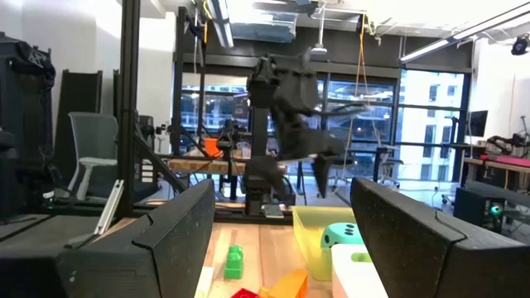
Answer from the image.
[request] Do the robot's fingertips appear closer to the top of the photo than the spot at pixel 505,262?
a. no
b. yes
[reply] b
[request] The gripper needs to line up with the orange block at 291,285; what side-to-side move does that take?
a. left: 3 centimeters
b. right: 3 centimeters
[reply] b
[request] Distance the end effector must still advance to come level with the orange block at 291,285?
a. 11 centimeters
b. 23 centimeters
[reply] b
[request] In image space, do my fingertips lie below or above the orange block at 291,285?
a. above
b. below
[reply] a
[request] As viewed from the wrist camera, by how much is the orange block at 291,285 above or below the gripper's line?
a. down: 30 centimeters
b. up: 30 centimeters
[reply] a
